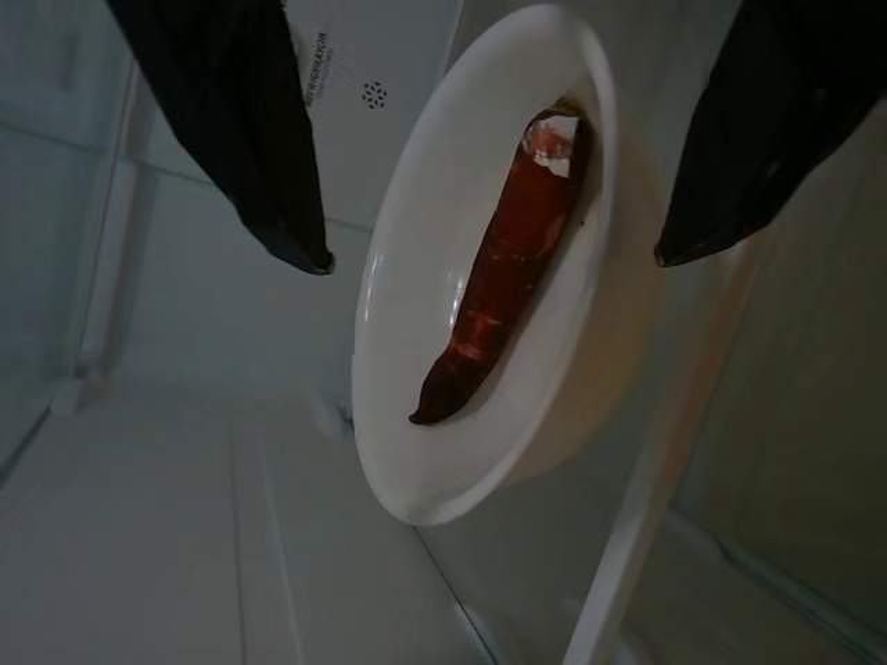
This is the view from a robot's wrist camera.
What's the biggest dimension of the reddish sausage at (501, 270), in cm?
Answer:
I'd say 11.4cm.
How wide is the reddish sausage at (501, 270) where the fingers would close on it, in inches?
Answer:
Looks like 1.0in.
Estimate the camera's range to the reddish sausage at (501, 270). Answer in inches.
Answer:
About 7.6in from the camera.
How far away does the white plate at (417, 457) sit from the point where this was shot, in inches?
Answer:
Roughly 8.1in.
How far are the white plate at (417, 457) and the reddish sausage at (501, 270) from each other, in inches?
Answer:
They're about 2.9in apart.
